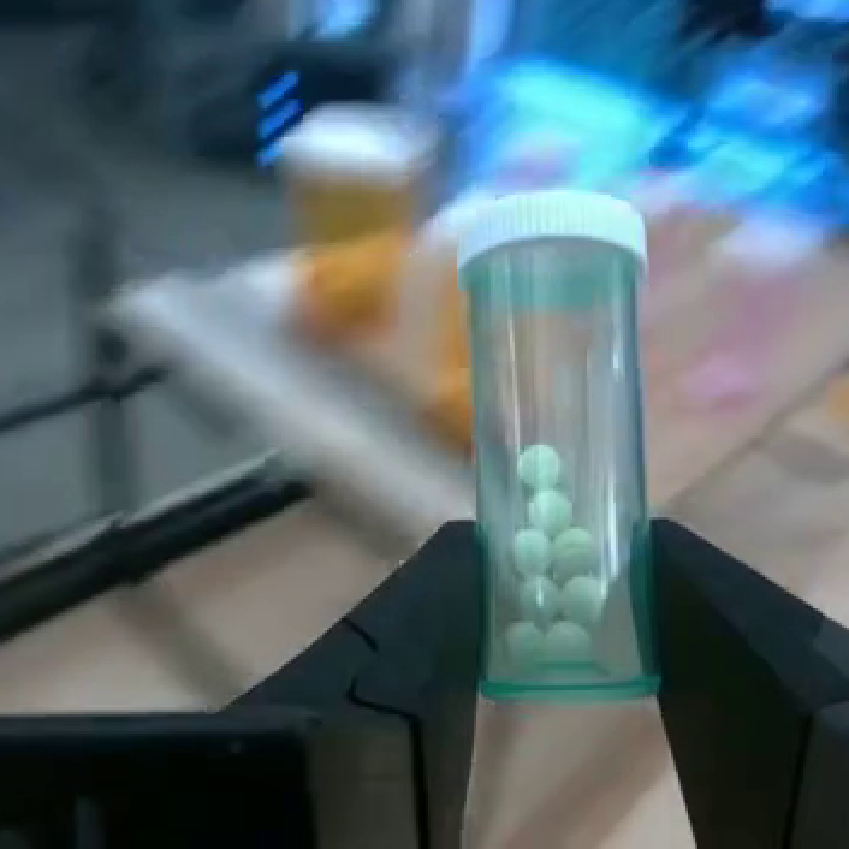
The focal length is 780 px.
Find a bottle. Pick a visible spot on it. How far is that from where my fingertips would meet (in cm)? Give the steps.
Where the fingertips would meet: at (556, 559), depth ≈ 11.0 cm
Bottle: at (554, 244), depth ≈ 10.1 cm
Forward = object depth - fingertip depth = 10.1 - 11.0 = -0.9 cm
Right of the fingertips ≈ -0.1 cm
Down from the fingertips ≈ -4.2 cm
Straight-line distance = √(forward² + right² + down²) = √((-0.9)² + (-0.1)² + (-4.2)²) = 4.3 cm
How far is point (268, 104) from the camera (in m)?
3.031
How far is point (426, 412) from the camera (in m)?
0.242
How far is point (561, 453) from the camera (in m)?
0.097
